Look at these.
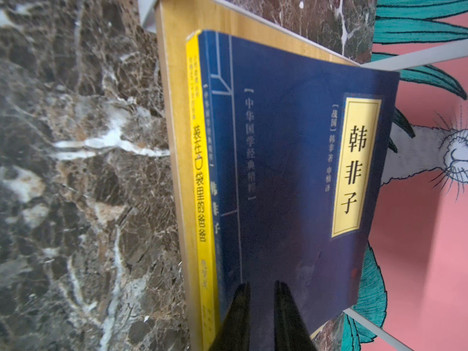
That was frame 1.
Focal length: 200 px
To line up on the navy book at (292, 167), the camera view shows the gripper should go up.
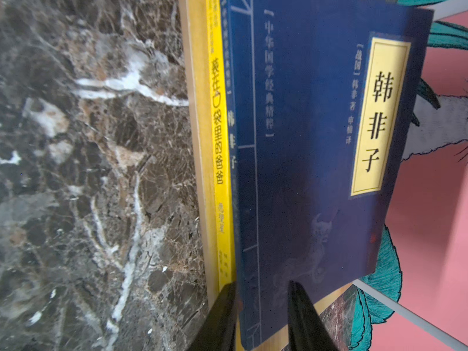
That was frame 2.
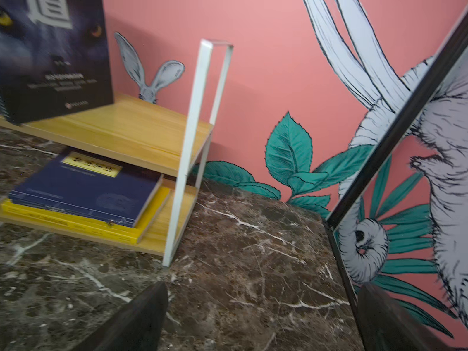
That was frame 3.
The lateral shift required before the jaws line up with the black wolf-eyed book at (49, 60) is 10 inches to the left.
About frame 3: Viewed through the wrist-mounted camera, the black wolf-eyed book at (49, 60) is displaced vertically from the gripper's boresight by 4 inches up.
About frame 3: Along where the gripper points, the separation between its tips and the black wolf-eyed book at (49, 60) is 9 inches.
